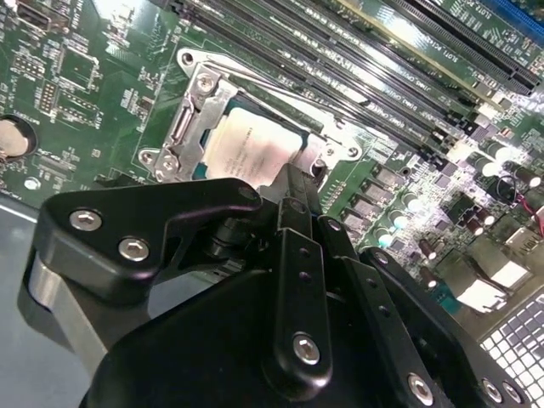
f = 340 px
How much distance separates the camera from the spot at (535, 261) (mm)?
Estimated at 184mm.
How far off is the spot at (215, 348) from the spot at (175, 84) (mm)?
roughly 137mm
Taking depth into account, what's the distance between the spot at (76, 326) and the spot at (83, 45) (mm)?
143mm
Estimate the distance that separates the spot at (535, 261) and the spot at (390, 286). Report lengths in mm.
Roughly 128mm.
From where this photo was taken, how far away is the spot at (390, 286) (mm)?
112mm from the camera.
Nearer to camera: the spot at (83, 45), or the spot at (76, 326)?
The spot at (76, 326) is nearer the lens.
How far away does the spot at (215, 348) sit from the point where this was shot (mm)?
Close to 65mm.
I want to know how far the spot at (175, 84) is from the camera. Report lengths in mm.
Looks like 166mm.
